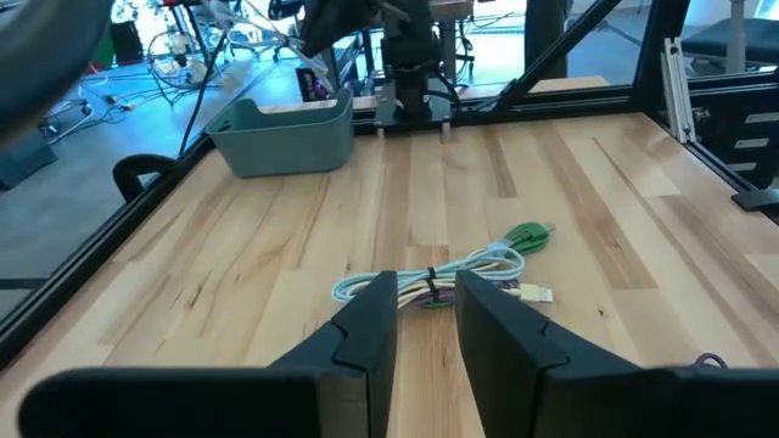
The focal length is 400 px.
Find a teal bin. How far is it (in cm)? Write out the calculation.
Location: (296, 141)
Endpoints: (214, 142), (352, 128)
Size in pixels = √((352 - 214)² + (142 - 128)²) = 139 px
True size ≈ 20.1 cm
Depth = focal length × true size / size in pixels = 400 × 20.1 / 139 = 57.8 cm
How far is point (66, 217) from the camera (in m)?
2.47
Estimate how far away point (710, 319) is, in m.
0.31
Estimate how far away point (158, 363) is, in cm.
34.4
